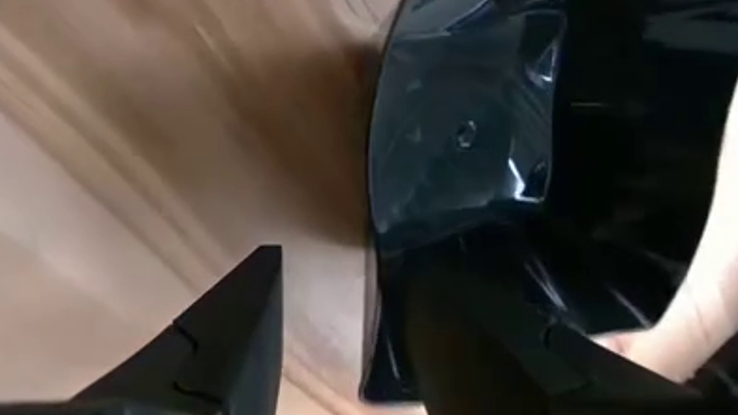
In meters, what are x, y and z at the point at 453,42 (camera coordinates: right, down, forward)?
(0.018, -0.036, 0.132)

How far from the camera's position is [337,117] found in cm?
13.3

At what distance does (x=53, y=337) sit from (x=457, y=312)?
0.088 metres

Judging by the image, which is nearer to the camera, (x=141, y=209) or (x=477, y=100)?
(x=141, y=209)

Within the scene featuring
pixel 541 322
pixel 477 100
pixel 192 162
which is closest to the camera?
pixel 541 322

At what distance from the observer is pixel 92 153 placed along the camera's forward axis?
10.9 cm

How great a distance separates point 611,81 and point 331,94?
62 millimetres

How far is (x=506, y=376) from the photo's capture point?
0.070 metres

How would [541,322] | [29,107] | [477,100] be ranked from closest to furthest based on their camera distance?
[541,322] → [29,107] → [477,100]

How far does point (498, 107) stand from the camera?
144 millimetres

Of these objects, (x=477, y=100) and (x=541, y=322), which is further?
(x=477, y=100)

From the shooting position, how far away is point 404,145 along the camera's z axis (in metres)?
0.138

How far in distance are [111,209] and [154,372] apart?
2.54 inches

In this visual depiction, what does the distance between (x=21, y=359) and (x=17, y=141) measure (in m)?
0.048

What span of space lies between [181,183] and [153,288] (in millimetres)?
25

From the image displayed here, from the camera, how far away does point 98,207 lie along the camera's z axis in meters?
0.114

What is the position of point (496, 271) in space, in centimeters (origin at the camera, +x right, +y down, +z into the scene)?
(2.9, 1.5, 14.7)

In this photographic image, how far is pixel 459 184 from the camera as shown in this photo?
147mm

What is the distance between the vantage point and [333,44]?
124 mm

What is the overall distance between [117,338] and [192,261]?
0.024m

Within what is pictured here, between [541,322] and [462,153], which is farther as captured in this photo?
[462,153]

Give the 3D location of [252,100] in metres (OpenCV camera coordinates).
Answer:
(-0.024, -0.022, 0.121)

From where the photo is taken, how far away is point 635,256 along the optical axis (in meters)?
0.146
